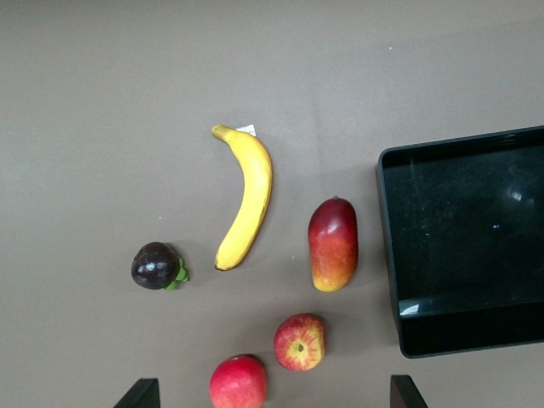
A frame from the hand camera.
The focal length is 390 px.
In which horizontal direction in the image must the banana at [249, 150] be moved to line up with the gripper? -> right
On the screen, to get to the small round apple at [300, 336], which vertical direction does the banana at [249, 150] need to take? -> down
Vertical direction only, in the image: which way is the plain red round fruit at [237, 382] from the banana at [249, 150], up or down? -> down
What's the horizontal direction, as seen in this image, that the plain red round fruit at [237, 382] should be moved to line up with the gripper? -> right
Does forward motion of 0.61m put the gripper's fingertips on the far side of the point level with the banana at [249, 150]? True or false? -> true
